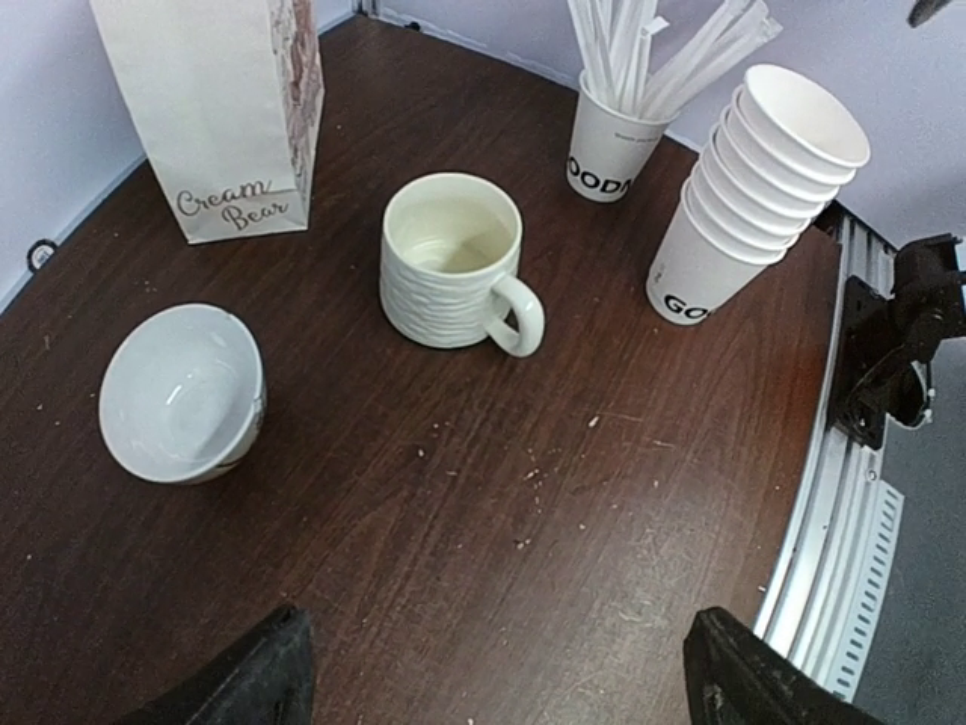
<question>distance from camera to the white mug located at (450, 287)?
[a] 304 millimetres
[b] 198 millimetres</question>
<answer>[a] 304 millimetres</answer>
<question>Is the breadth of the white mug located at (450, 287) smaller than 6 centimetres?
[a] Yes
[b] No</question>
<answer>[b] No</answer>
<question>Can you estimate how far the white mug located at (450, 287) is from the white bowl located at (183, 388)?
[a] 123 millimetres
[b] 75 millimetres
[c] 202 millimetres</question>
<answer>[c] 202 millimetres</answer>
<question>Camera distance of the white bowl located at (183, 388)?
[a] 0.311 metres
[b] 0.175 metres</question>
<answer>[a] 0.311 metres</answer>
